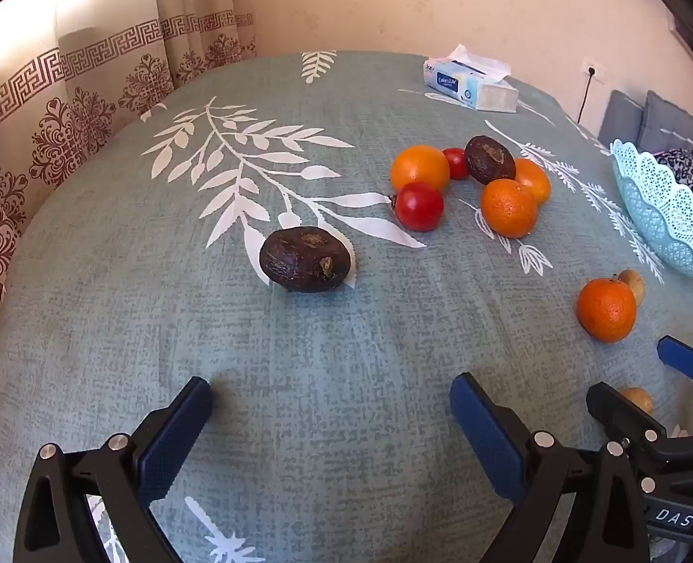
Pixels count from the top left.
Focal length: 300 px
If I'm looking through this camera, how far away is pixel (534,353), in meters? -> 0.119m
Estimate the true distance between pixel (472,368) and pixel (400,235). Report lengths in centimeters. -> 8.5cm
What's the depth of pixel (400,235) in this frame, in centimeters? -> 16.7cm
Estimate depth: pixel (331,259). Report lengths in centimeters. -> 12.4cm
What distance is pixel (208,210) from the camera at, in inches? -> 7.1in
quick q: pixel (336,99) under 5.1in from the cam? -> No
